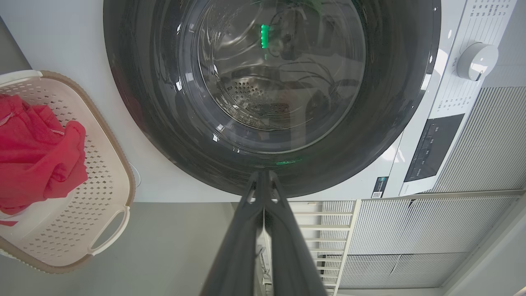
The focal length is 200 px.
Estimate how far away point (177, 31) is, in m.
0.32
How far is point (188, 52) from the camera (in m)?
0.35
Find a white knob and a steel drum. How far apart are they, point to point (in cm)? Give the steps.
White knob: at (477, 60), depth ~ 30.1 cm
Steel drum: at (255, 95), depth ~ 41.8 cm
Offset across the image ~ 35.7 cm
Depth offset = 41.8 - 30.1 = 11.7 cm
Total distance = sqrt(offset across the image**2 + depth offset**2) = sqrt(35.7**2 + 11.7**2) = 37.6 cm
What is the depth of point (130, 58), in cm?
32.0
